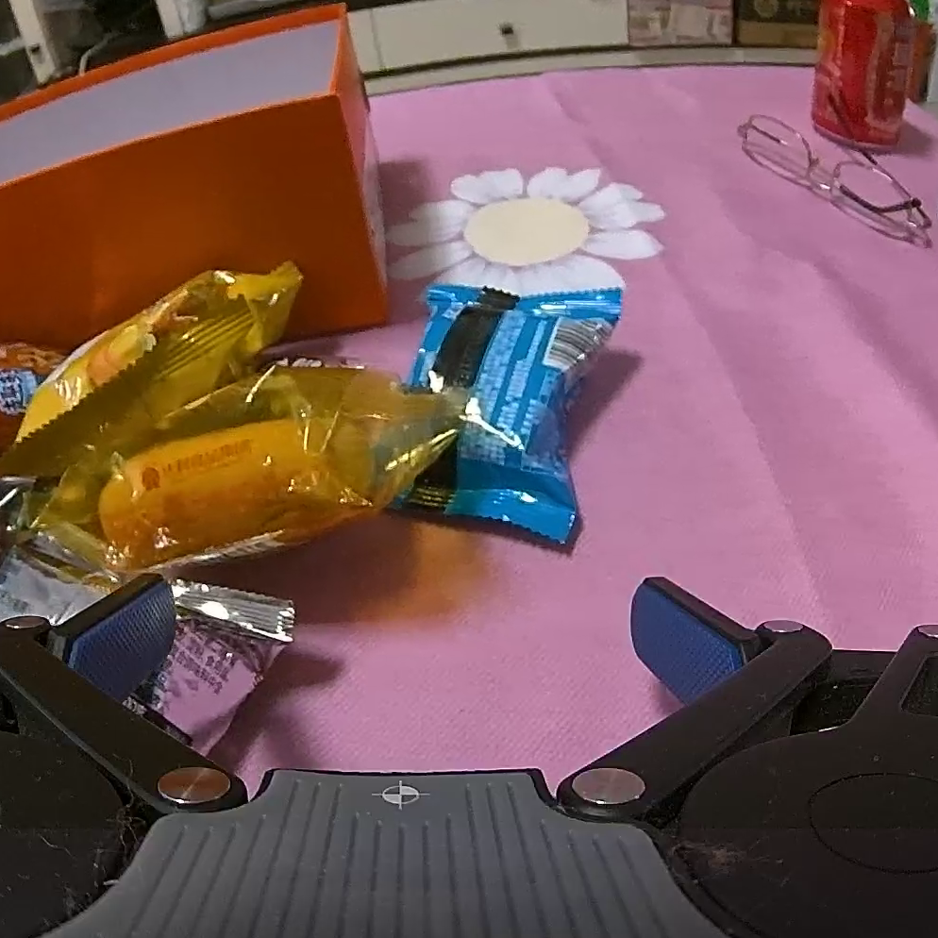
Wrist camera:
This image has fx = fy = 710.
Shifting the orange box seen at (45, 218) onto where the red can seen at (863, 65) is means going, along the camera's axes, 413 mm right, 134 mm up and 80 mm forward.
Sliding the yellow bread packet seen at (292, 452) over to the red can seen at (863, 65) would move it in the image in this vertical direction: up.
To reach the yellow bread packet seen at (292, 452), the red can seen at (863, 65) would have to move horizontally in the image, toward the left.
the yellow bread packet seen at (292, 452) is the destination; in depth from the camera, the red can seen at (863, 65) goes closer
